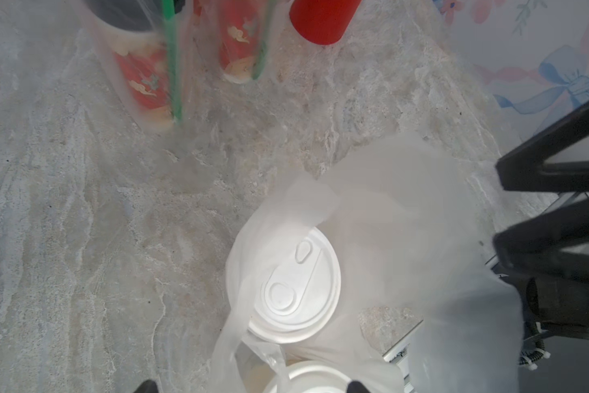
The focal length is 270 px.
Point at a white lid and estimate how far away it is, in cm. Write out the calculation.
Location: (296, 301)
Endpoints: (262, 337), (336, 256)
Span in the image = √((336 − 262)² + (337 − 256)²) = 110 px
Real span ≈ 7.8 cm
Distance from the camera = focal length × real span ÷ span in the image = 270 × 7.8 ÷ 110 = 19.1 cm
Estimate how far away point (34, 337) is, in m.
0.311
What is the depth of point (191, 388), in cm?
33.3
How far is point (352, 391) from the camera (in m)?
0.088
